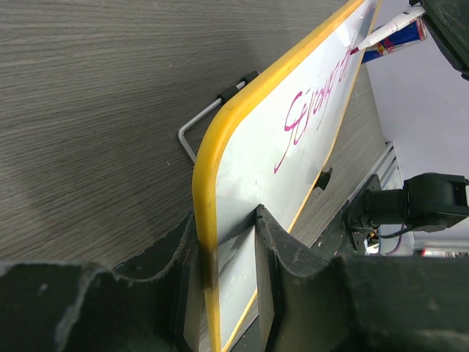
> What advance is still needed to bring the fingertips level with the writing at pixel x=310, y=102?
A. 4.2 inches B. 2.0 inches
B
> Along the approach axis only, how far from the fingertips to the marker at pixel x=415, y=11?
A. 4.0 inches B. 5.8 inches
B
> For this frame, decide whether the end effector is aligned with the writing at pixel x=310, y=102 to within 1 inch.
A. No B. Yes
A
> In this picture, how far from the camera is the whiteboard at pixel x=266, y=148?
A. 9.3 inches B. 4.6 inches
B
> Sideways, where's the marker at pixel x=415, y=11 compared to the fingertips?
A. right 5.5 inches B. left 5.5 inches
A
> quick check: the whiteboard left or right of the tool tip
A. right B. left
A
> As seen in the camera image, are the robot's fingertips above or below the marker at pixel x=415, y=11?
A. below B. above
A
